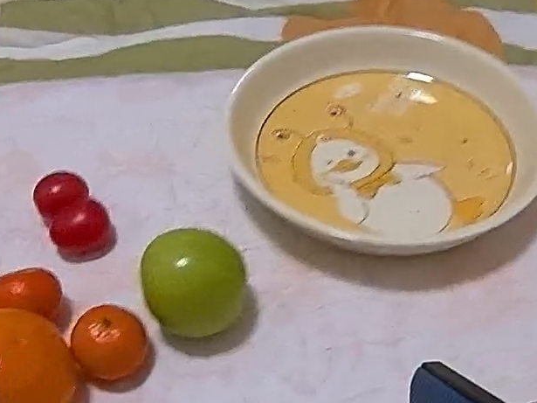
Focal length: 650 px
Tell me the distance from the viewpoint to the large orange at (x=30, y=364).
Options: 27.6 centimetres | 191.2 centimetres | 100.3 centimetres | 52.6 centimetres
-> 27.6 centimetres
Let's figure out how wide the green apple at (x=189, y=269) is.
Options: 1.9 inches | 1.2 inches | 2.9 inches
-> 1.9 inches
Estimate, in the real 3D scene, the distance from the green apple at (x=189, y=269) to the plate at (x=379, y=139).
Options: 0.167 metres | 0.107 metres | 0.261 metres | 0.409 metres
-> 0.167 metres
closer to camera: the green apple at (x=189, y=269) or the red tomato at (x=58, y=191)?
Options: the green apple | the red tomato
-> the green apple
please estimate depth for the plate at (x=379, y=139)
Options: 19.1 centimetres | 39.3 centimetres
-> 39.3 centimetres
